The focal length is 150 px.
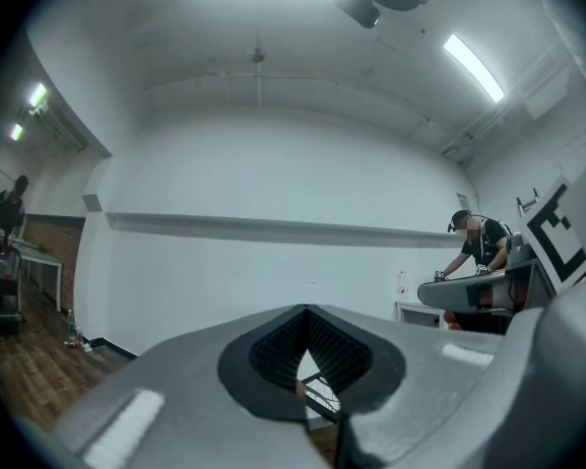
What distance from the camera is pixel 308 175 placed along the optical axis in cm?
130.3

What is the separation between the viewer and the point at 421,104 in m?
1.190

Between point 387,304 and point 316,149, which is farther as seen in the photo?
point 316,149

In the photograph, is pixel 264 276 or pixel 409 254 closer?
pixel 264 276

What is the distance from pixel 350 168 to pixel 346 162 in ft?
0.228

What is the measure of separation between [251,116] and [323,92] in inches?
34.04

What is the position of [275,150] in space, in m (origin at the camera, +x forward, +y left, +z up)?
(1.343, 0.173, 0.799)

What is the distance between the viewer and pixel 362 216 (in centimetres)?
124.9

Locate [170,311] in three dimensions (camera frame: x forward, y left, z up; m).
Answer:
(1.037, 1.035, -0.648)

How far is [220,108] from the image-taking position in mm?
1460

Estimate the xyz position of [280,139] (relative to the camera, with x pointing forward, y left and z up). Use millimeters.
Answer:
(1385, 134, 956)

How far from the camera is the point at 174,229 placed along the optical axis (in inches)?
47.63

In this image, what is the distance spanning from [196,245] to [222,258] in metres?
0.271

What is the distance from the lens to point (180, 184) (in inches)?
46.16

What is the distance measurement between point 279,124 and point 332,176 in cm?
84.9

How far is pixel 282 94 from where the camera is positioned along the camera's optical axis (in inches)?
54.01

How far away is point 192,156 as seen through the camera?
1.252m

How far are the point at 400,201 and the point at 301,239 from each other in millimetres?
1108

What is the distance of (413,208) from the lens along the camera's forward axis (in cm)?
134.5

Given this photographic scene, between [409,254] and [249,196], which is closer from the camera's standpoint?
[249,196]

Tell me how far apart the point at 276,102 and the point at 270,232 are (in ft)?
5.152
